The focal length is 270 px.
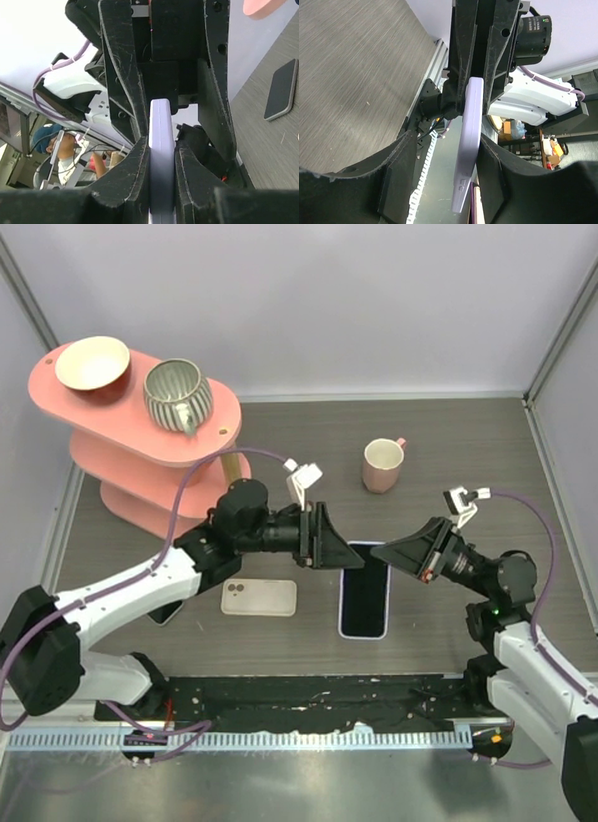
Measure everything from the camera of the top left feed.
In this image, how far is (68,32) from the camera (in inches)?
31.39

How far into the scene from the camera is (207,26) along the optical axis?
19.8 cm

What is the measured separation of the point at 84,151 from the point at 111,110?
2.440 feet

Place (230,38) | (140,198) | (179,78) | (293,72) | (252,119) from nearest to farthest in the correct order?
1. (140,198)
2. (179,78)
3. (293,72)
4. (252,119)
5. (230,38)

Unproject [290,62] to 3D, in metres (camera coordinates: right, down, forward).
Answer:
(0.308, -0.108, 0.570)

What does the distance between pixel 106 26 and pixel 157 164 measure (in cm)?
11.5

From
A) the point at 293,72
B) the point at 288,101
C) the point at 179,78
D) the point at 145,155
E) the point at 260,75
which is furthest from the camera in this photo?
the point at 260,75

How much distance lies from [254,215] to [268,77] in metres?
0.679

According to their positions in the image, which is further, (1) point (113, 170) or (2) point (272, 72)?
(2) point (272, 72)

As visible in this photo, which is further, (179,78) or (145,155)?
(179,78)

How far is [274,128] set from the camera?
517mm

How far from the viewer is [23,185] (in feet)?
17.436

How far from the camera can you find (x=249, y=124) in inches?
24.41

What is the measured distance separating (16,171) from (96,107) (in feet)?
17.352

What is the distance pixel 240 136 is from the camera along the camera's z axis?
2.090 feet

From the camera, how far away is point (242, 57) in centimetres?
80.2

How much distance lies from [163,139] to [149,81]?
0.108 meters

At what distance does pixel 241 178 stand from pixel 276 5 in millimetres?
337

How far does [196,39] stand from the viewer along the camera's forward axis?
219mm

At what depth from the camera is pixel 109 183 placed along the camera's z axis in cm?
8.3

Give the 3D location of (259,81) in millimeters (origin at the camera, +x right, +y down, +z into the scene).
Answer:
(284, -80, 682)

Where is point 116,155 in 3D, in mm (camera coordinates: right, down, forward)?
(-118, 156, 974)

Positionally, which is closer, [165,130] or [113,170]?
[113,170]
